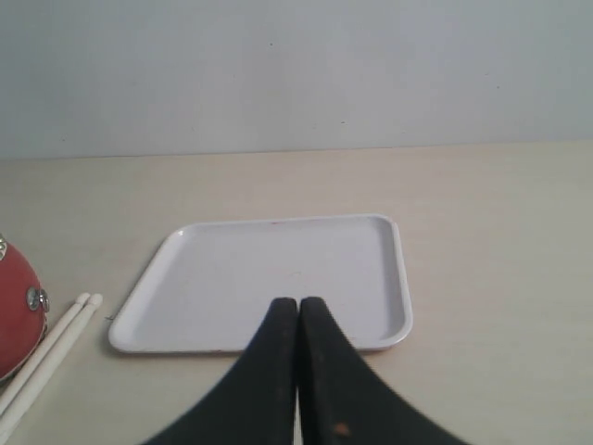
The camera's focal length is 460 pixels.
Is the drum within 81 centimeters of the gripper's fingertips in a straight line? Yes
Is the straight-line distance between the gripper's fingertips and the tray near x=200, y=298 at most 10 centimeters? No
